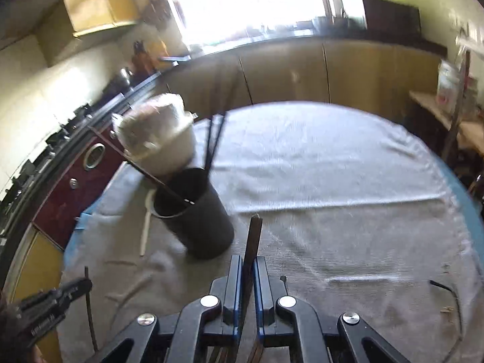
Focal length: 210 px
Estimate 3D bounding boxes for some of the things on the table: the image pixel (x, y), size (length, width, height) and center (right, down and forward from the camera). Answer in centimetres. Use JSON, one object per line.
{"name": "black cup", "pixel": [204, 227], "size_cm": [7.8, 7.5, 9.8], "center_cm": [-6.0, 4.8, 26.2]}

